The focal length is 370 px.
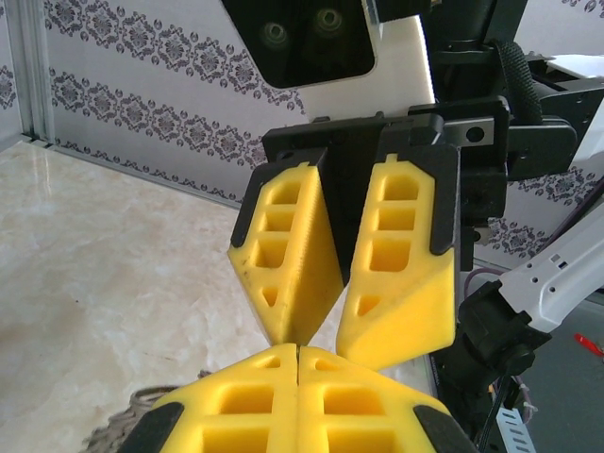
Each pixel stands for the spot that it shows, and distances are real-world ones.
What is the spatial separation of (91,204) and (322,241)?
0.53m

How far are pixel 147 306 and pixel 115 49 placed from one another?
44.6 centimetres

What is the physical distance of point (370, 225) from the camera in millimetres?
107

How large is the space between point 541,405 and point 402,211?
563 millimetres

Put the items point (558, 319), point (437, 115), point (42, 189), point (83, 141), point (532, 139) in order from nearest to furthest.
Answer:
point (437, 115) < point (532, 139) < point (558, 319) < point (42, 189) < point (83, 141)

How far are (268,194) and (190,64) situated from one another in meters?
0.58

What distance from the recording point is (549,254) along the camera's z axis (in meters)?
0.39

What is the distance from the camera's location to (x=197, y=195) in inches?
26.38

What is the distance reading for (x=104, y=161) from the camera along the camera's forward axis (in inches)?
27.99

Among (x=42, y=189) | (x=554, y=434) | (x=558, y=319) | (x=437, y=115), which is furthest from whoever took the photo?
(x=42, y=189)

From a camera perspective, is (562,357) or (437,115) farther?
(562,357)

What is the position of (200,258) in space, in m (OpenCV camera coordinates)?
(-0.138, 0.041, 0.538)

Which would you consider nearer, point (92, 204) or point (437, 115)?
point (437, 115)

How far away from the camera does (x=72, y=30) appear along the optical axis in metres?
0.60

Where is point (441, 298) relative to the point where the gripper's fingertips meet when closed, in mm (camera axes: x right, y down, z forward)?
(37, -16, 2)

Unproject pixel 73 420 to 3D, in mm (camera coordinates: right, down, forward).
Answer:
(-200, 171, 330)

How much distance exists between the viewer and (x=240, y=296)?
0.50 meters

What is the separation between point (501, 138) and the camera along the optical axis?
133mm

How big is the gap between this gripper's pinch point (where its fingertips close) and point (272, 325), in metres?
0.01

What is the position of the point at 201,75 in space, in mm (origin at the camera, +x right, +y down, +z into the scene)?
(-159, -260, 625)

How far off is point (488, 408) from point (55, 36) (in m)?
0.86

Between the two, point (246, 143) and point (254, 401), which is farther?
point (246, 143)

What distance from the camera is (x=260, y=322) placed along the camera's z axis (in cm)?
10.5

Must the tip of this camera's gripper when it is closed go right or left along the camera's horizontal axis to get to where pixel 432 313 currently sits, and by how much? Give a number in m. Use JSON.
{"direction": "right", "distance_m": 0.035}

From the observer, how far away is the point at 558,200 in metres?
0.68

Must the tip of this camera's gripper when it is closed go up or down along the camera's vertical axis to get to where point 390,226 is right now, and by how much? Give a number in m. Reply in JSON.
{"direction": "up", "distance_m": 0.035}

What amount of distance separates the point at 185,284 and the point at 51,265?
0.16 metres
